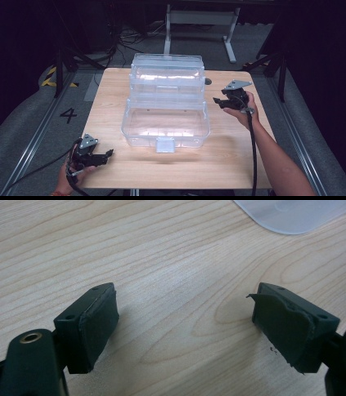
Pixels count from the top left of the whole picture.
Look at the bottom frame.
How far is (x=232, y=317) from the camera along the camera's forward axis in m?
0.103

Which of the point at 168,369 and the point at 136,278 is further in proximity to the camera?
the point at 136,278

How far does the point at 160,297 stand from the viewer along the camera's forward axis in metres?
0.109

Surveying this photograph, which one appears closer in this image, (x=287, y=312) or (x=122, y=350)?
(x=287, y=312)

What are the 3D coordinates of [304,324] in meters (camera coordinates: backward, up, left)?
(-0.065, -0.010, -0.049)

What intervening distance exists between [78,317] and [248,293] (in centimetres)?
9.4

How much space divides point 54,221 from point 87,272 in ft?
0.185

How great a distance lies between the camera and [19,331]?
0.330 ft

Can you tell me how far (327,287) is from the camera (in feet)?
0.368

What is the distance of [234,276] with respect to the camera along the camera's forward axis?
0.377 ft

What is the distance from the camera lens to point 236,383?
90mm

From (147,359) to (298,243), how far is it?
13.1 cm

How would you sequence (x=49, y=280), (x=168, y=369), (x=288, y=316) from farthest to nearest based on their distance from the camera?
(x=49, y=280) > (x=168, y=369) > (x=288, y=316)

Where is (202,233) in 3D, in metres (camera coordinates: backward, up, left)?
(-0.130, 0.048, -0.021)

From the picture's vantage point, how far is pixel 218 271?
0.382 ft

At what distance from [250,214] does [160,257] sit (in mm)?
80

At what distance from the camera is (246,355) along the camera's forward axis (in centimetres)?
9.5
